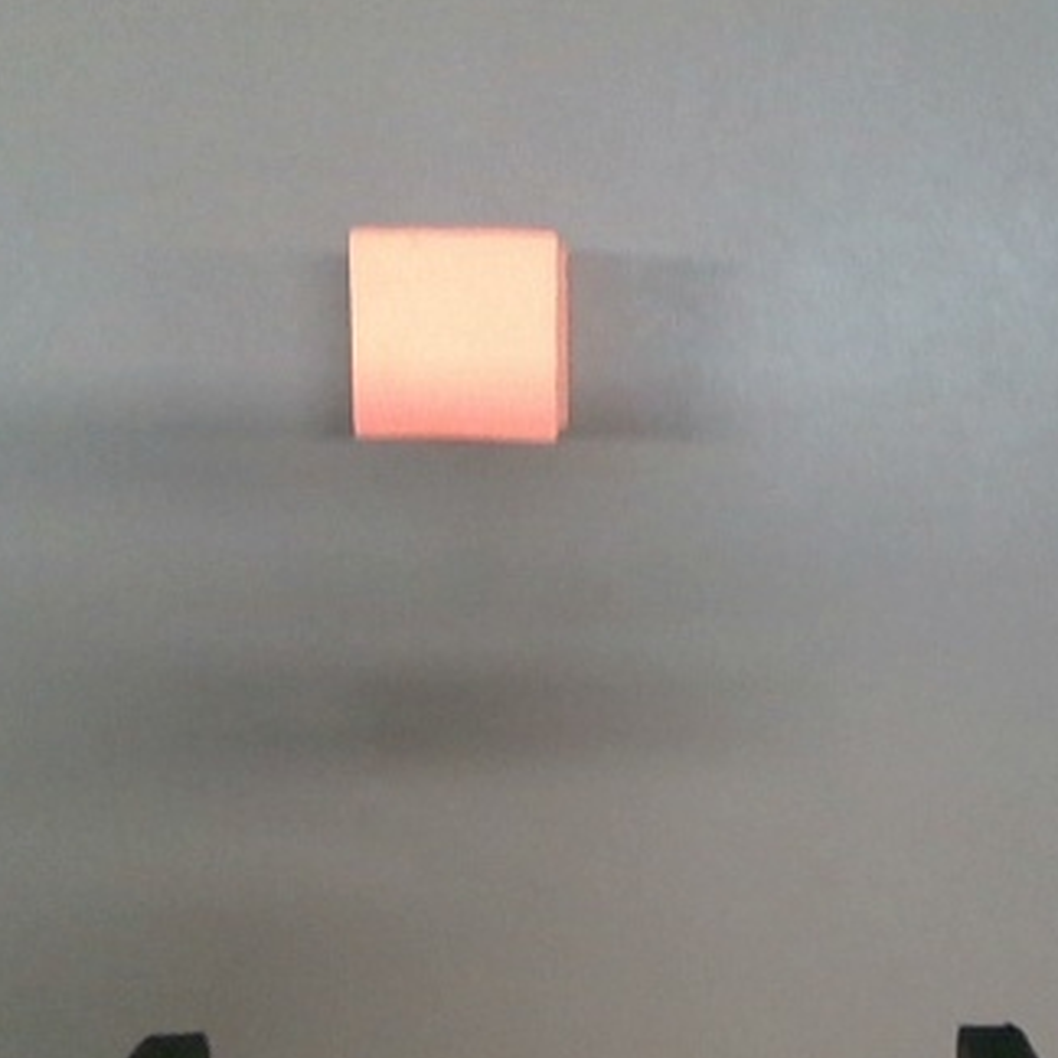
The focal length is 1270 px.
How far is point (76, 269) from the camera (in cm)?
42.1
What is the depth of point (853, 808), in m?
0.45
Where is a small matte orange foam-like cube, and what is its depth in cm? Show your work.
Position in the image: (455, 308)
Opposite edges: (354, 336), (566, 336)
Apparent size = 566 - 354 = 212 px
Physical size: about 6.1 cm
Depth = focal length * physical size / apparent size = 1270 * 6.1 / 212 = 36.5 cm
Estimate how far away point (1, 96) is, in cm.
41.1
